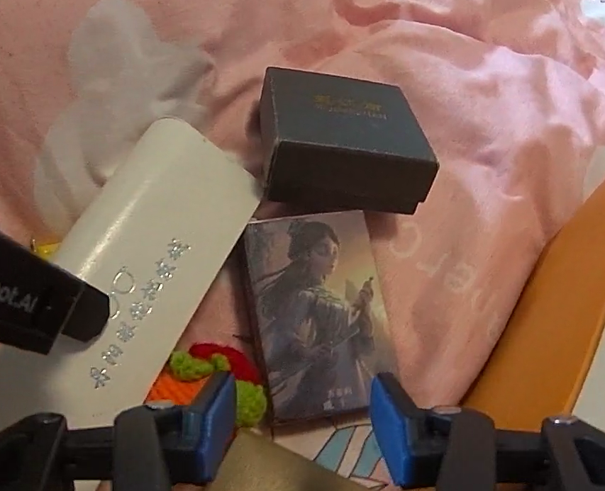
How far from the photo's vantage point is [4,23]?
0.175 meters

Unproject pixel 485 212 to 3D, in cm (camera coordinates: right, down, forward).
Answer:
(9.9, -1.8, 27.6)

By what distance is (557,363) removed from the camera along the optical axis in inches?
5.92

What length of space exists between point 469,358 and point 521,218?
0.313 feet

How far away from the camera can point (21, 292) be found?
0.319 feet

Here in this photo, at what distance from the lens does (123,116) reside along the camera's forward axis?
0.227m

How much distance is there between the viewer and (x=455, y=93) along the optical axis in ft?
0.999

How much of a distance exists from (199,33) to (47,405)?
189 mm

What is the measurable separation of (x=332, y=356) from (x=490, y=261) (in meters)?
0.104

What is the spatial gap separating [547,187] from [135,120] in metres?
0.237

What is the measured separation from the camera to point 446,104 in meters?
0.301

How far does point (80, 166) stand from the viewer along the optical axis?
0.215 metres

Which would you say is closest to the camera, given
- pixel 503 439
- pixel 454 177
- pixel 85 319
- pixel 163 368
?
pixel 503 439

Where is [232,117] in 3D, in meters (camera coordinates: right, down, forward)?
(-0.037, -0.068, 0.277)

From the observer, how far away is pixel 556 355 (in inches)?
6.18

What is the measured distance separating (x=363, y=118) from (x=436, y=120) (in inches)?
3.06

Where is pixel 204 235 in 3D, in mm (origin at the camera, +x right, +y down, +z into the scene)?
(-40, -4, 216)

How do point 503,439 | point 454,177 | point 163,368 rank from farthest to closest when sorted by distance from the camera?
point 454,177 → point 163,368 → point 503,439

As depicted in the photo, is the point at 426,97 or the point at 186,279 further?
the point at 426,97

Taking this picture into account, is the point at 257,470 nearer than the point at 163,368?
Yes

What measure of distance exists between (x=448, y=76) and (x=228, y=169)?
0.162m

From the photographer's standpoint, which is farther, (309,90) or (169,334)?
(309,90)

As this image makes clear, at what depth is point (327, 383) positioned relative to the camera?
0.213 meters
